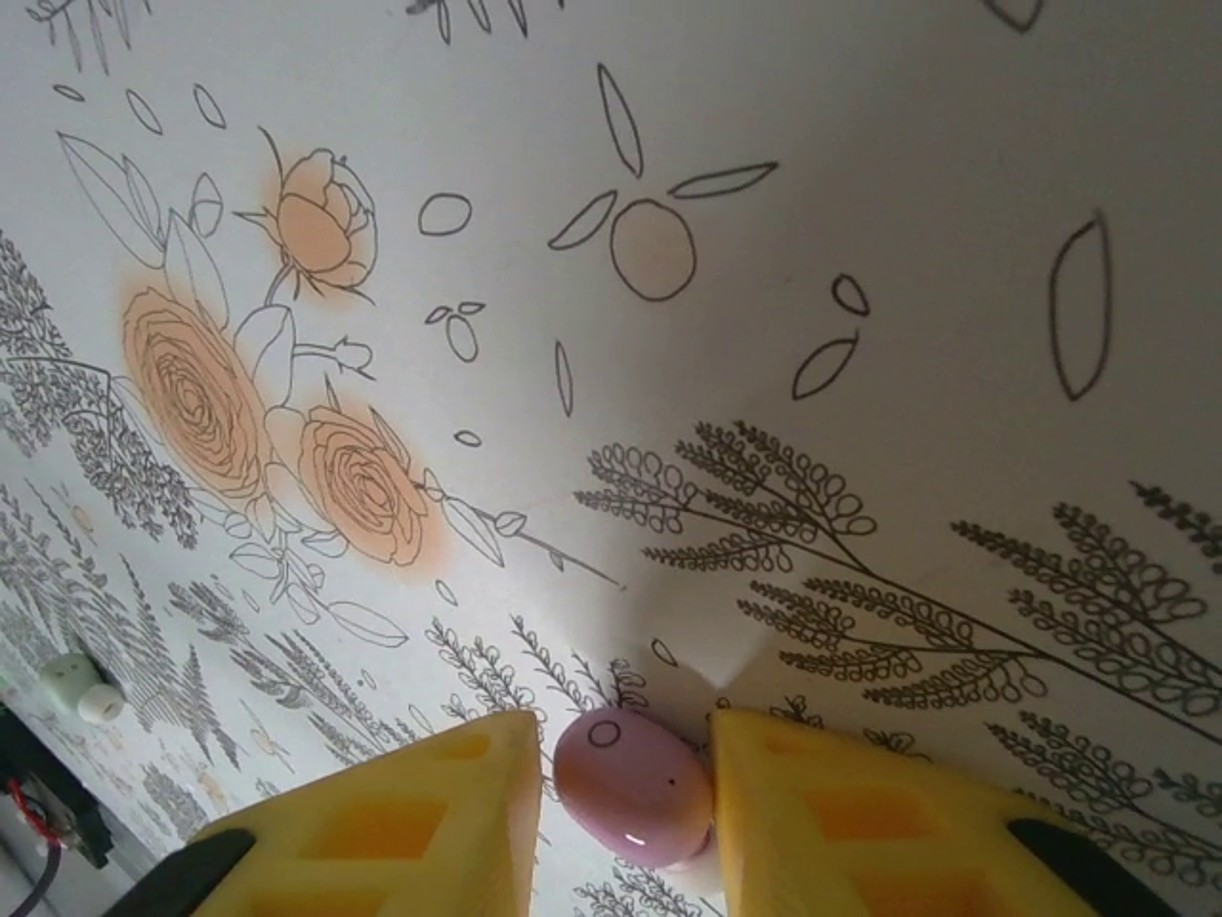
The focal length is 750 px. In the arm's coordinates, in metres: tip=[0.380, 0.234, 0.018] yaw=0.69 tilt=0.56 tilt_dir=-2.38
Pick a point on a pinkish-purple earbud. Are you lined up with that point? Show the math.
Pinkish-purple earbud: pixel (631, 784)
Spot straight below the gripper: (626, 742)
Gap right in the picture: about 0.003 m
Gap up in the picture: about -0.003 m
Picture right, in the arm's axes = (cos(yaw), sin(yaw)) = (cos(0.69), sin(0.69)) = (0.771, 0.637)
Picture up, in the arm's axes = (-sin(yaw), cos(yaw)) = (-0.637, 0.771)
Move = gap right * picture right + gap up * picture up = 0.003 * (0.771, 0.637) + (-0.003) * (-0.637, 0.771) = (0.004, 0.000) m
New position = tip + move = (0.380, 0.234) + (0.004, 0.000) = (0.384, 0.234) m
Length of the move = sqrt(0.004^2 + 0.000^2) = 0.004 m
Lined up (within 0.02 m)? 0.004 < 0.02, so yes
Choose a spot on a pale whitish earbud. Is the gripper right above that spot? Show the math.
Pale whitish earbud: pixel (81, 690)
Spot straight below the gripper: (626, 742)
Gap right in the picture: about -0.209 m
Gap up in the picture: about -0.101 m (as if seen from straight overhead; perspective puts the point's pixel above the landing spot)
Picture right, in the arm's axes = (cos(yaw), sin(yaw)) = (cos(0.69), sin(0.69)) = (0.771, 0.637)
Picture up, in the arm's axes = (-sin(yaw), cos(yaw)) = (-0.637, 0.771)
Move = gap right * picture right + gap up * picture up = -0.209 * (0.771, 0.637) + (-0.101) * (-0.637, 0.771) = (-0.097, -0.211) m
New position = tip + move = (0.380, 0.234) + (-0.097, -0.211) = (0.283, 0.023) m
Length of the move = sqrt((-0.097)^2 + (-0.211)^2) = 0.232 m
Lined up (within 0.02 m)? 0.232 >= 0.02, so no
